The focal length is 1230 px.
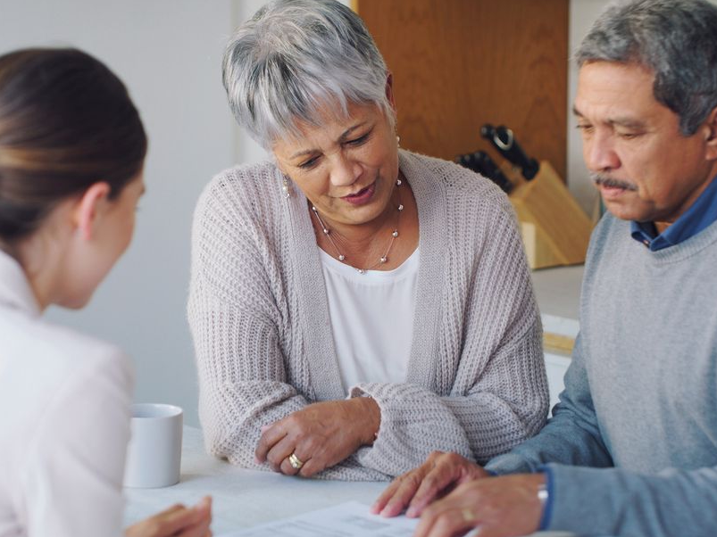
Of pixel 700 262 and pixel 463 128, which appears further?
pixel 463 128

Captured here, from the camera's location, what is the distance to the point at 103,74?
3.53 ft

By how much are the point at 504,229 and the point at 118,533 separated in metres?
1.08

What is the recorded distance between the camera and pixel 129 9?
3295 millimetres

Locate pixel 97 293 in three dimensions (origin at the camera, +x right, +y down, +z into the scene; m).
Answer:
(-0.69, 0.07, 3.26)

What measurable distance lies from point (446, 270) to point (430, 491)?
0.49 meters

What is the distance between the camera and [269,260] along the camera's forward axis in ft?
6.13

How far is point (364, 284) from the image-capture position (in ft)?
6.37

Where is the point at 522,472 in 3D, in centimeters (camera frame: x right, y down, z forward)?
(22, 27, 165)

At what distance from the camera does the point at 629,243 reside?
165cm

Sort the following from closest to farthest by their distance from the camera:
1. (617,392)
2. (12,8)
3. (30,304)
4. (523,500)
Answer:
(30,304) < (523,500) < (617,392) < (12,8)

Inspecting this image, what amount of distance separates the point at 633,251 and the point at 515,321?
31 cm

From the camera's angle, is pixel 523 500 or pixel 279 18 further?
pixel 279 18

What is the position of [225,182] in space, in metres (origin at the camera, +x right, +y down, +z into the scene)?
(-0.21, -0.14, 1.96)

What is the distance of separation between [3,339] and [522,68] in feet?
9.16

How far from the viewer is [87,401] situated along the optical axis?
95cm

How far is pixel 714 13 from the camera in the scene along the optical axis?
56.3 inches

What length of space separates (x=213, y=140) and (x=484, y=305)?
179 centimetres

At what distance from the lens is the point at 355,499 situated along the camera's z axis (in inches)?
60.9

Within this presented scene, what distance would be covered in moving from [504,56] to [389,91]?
1696 millimetres

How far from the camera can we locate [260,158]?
3.51m

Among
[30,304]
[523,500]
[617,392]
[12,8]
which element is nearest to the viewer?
[30,304]

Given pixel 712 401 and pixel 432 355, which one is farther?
pixel 432 355
